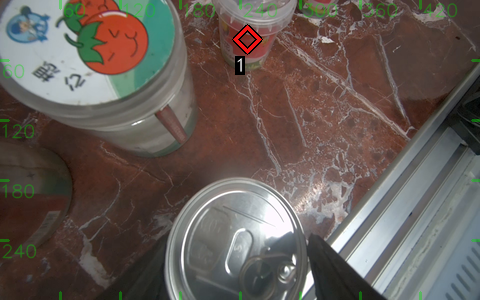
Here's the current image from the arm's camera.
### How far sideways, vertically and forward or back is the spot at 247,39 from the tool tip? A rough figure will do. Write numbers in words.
right: one centimetre, up: ten centimetres, forward: ten centimetres

